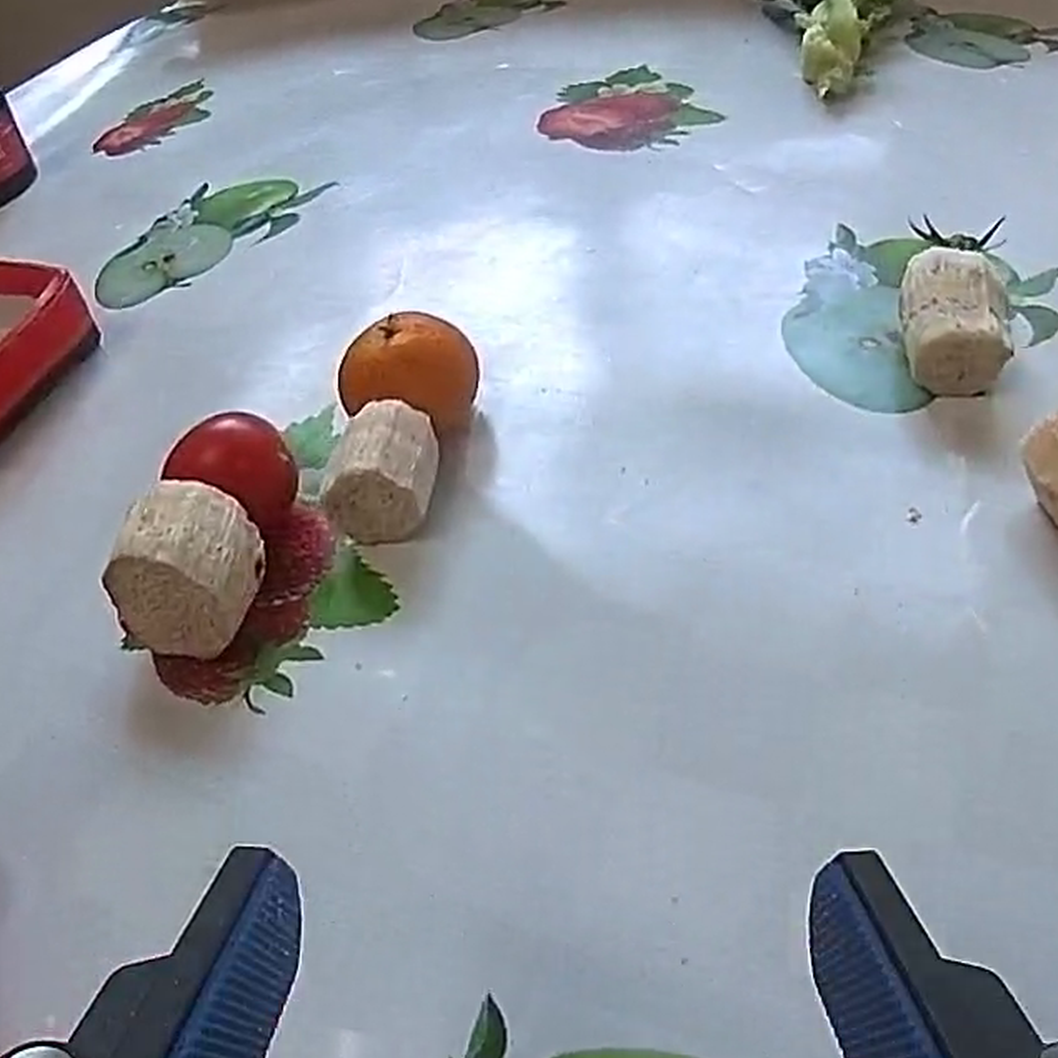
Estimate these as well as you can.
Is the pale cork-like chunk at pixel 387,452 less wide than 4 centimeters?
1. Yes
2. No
1
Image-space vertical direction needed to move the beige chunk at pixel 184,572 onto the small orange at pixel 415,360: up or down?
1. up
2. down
1
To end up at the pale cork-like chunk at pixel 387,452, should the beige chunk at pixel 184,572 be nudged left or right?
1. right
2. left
1
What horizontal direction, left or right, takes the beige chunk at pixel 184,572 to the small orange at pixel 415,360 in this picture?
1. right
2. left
1
